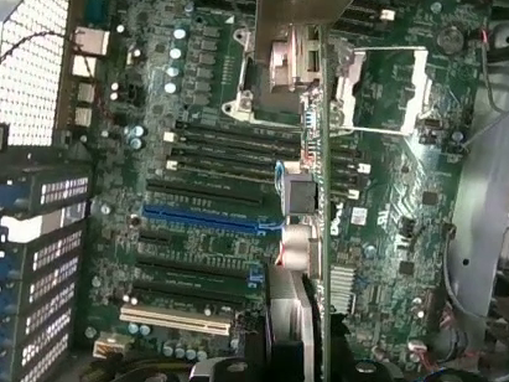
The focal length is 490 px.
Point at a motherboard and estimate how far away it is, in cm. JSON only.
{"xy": [188, 134], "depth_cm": 37.4}
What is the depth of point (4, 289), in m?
0.27
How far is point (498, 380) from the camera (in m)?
0.32
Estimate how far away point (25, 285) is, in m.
0.28
